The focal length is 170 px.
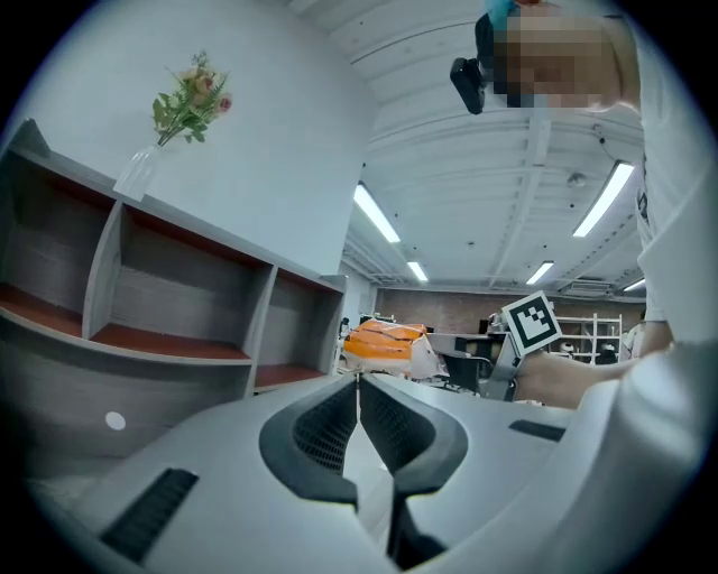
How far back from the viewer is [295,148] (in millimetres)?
487

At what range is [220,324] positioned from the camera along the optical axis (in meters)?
0.34

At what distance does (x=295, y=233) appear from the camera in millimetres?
532

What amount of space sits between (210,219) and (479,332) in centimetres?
509.3

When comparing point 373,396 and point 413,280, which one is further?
point 413,280

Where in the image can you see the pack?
(386, 340)

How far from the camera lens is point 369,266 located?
450.8cm

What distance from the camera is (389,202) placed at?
2307 millimetres

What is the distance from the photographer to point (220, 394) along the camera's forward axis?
0.32 meters

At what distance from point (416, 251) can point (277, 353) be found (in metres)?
3.58

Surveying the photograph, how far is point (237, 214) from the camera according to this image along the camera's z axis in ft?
1.21

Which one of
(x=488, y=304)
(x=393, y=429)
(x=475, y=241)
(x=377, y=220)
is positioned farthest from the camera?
(x=488, y=304)

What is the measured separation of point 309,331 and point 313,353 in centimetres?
8.2

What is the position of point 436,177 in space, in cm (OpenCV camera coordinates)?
(91.4, -129.5, 169.6)

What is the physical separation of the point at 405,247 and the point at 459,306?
7.637 ft

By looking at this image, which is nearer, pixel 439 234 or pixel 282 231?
pixel 282 231

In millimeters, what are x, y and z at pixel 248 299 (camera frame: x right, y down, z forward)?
(-268, 31, 366)

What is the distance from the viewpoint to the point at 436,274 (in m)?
4.25
